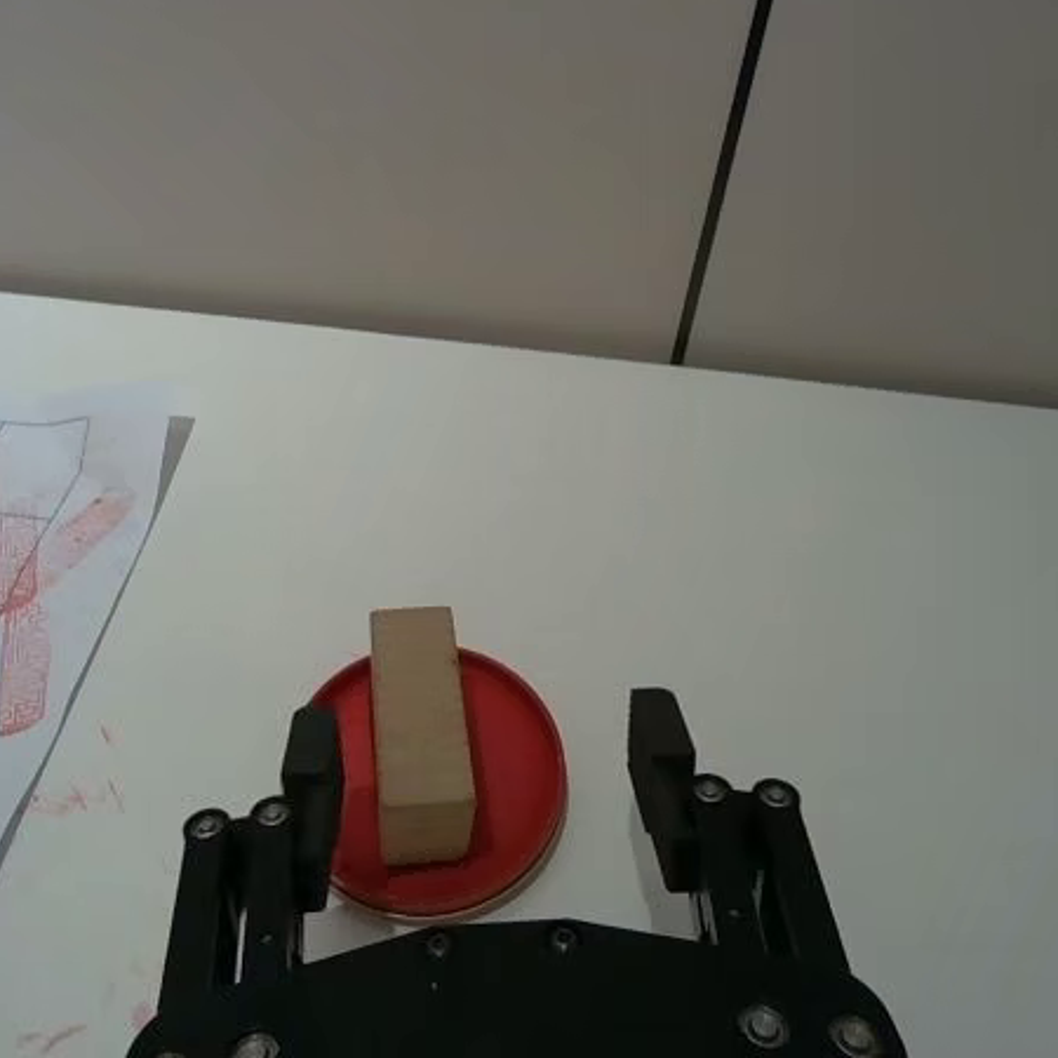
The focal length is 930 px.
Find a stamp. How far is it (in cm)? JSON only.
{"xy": [422, 732], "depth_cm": 19.9}
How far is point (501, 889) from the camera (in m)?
0.205
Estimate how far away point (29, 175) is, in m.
0.327
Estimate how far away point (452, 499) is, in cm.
29.0
